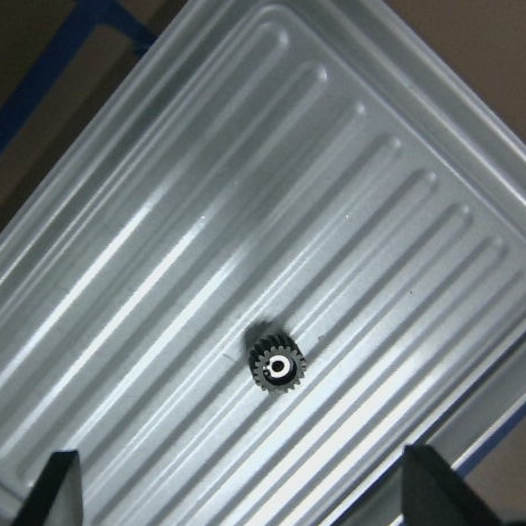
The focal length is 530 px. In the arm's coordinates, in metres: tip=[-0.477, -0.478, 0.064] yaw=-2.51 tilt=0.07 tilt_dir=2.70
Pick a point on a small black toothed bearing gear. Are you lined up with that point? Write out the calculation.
Small black toothed bearing gear: at (277, 358)
Spot straight below the gripper: (224, 388)
Offset right in the picture ≈ 0.020 m
Offset up in the picture ≈ 0.016 m
Picture right, in the arm's axes = (cos(yaw), sin(yaw)) = (cos(-2.51), sin(-2.51)) = (-0.807, -0.590)
Picture up, in the arm's axes = (-sin(yaw), cos(yaw)) = (0.590, -0.807)
Move = offset right × picture right + offset up × picture up = 0.020 × (-0.807, -0.590) + 0.016 × (0.590, -0.807) = (-0.007, -0.025) m
New position = tip + move = (-0.477, -0.478) + (-0.007, -0.025) = (-0.484, -0.503) m
Distance to move = √((-0.007)² + (-0.025)²) = 0.026 m
Lined up (within 0.02 m)? 0.026 ≥ 0.02, so no
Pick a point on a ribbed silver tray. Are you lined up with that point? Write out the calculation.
Ribbed silver tray: at (292, 170)
Spot straight below the gripper: (224, 388)
Offset right in the picture ≈ 0.027 m
Offset up in the picture ≈ 0.089 m
Picture right, in the arm's axes = (cos(yaw), sin(yaw)) = (cos(-2.51), sin(-2.51)) = (-0.807, -0.590)
Picture up, in the arm's axes = (-sin(yaw), cos(yaw)) = (0.590, -0.807)
Move = offset right × picture right + offset up × picture up = 0.027 × (-0.807, -0.590) + 0.089 × (0.590, -0.807) = (0.031, -0.088) m
New position = tip + move = (-0.477, -0.478) + (0.031, -0.088) = (-0.446, -0.566) m
Distance to move = √(0.031² + (-0.088)²) = 0.093 m
Lined up (within 0.02 m)? 0.093 ≥ 0.02, so no
